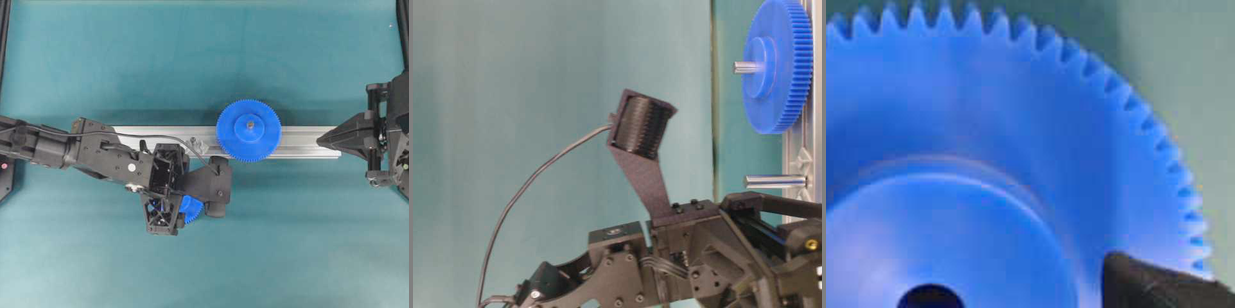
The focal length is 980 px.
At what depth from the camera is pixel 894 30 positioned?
0.167 meters

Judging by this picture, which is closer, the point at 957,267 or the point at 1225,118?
the point at 957,267

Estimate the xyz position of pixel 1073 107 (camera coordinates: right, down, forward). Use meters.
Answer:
(0.007, -0.008, 0.172)

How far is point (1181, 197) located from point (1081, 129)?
2.2 centimetres

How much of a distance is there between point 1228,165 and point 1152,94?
0.021m

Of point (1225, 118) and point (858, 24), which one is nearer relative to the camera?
point (858, 24)

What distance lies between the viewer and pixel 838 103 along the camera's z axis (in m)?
0.168

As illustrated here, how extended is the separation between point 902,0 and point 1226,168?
6.9cm

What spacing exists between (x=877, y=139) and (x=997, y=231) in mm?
26

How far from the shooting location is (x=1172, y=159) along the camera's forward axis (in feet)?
0.582

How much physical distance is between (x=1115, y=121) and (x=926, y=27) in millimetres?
37

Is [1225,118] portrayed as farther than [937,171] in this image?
Yes

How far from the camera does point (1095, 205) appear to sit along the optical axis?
0.176 m

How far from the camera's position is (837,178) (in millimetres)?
170

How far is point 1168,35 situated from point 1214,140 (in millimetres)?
22

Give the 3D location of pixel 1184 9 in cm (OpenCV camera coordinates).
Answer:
(2.8, -2.6, 18.3)

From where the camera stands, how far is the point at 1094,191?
0.574 feet

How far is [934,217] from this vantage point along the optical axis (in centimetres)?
16.6

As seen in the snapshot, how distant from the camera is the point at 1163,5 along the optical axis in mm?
183

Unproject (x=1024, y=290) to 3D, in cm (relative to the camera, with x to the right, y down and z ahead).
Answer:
(-0.1, 2.4, 17.1)

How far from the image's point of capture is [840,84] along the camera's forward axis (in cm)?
16.8
